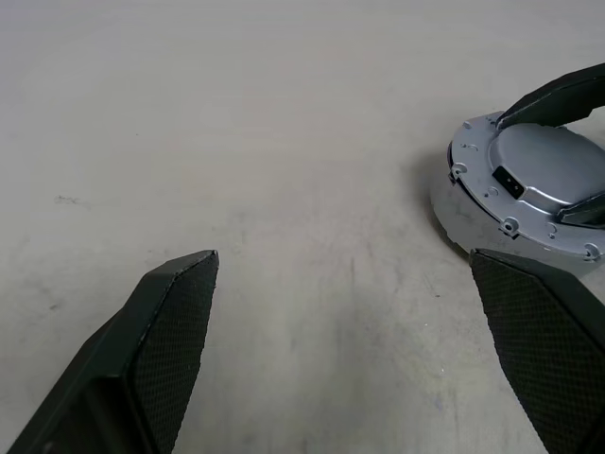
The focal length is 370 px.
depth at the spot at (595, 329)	0.061m
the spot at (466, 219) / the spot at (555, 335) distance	0.099m
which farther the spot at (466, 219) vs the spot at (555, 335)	the spot at (466, 219)
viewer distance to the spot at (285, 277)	0.164m
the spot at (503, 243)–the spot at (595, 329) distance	0.098m
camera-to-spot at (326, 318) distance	0.153m
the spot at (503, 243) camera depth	0.151m
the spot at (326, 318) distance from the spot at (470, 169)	0.091m
